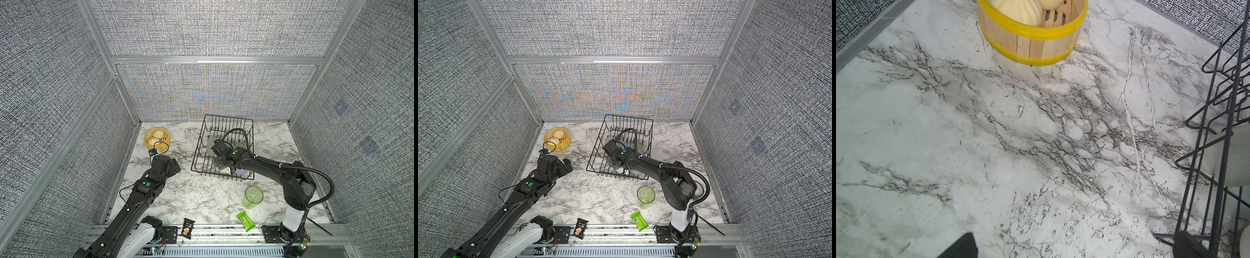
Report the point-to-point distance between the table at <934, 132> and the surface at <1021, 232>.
Approximately 15.5 cm.
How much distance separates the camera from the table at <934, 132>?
Roughly 26.7 cm.
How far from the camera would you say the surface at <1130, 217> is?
Approximately 25.6 cm.
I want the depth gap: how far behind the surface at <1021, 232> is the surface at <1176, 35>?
Just about 16.1 cm.
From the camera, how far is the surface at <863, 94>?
27.4 cm, roughly.
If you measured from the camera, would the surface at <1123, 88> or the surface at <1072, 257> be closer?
Going with the surface at <1072, 257>.
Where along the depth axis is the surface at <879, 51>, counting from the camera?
It's roughly 29.6 cm from the lens.
